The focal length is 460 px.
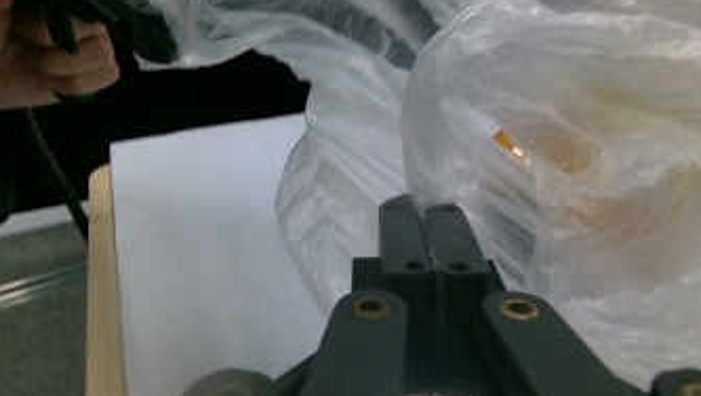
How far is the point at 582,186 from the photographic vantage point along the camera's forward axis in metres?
0.160

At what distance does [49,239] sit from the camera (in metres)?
1.523

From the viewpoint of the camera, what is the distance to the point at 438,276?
8.0 cm

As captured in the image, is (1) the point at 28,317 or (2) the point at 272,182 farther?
(1) the point at 28,317

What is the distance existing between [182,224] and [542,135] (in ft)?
1.092

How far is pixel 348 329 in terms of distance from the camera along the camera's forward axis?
0.064 m

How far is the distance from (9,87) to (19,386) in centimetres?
110.5

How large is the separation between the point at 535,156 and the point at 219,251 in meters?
0.285

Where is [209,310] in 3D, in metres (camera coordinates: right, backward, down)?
(-0.099, -0.329, 0.080)

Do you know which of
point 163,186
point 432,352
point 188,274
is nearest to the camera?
point 432,352

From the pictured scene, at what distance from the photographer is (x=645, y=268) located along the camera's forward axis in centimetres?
15.6

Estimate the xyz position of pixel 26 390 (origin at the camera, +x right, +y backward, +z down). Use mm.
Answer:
(-740, -1076, 442)

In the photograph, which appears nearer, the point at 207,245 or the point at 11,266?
the point at 207,245

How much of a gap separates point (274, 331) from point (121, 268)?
0.472 feet

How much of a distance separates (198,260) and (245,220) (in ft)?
0.191

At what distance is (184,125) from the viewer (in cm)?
139.3

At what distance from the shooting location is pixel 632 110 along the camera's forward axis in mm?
166

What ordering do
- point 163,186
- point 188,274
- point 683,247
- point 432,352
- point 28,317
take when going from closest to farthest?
1. point 432,352
2. point 683,247
3. point 188,274
4. point 163,186
5. point 28,317

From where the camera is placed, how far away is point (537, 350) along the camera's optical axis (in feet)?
0.194

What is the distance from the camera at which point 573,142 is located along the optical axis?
164mm

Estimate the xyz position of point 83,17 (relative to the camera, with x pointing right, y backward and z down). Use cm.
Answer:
(-11.8, -21.0, -8.0)

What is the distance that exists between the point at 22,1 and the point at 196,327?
0.209 metres

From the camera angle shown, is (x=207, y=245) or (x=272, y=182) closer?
(x=207, y=245)
